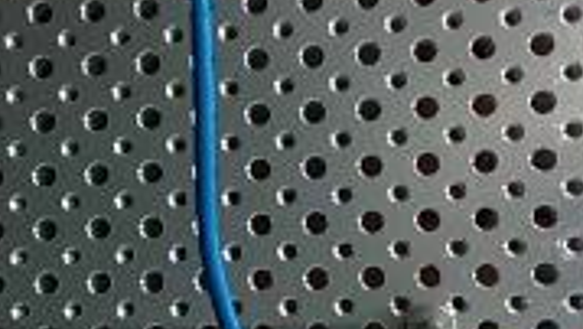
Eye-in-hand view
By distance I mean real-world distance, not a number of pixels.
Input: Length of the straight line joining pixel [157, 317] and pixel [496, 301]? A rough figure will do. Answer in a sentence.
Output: Pixel [157, 317] and pixel [496, 301] sit about 12 cm from each other.
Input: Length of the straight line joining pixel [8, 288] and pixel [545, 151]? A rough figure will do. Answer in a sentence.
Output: Pixel [8, 288] and pixel [545, 151] sit about 20 cm from each other.
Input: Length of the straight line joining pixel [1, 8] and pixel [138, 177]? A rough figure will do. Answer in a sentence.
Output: Pixel [1, 8] and pixel [138, 177] sit about 8 cm from each other.
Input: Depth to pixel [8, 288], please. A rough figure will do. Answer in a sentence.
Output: From the lens, pixel [8, 288] is about 35 cm away.
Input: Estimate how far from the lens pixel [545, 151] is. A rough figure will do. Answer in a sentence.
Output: Measured from the camera, pixel [545, 151] is 34 cm away.
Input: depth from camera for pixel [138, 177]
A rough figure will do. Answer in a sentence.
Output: The photo places pixel [138, 177] at a depth of 35 cm.
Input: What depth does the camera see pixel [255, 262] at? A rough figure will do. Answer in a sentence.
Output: The distance from the camera to pixel [255, 262] is 34 cm.
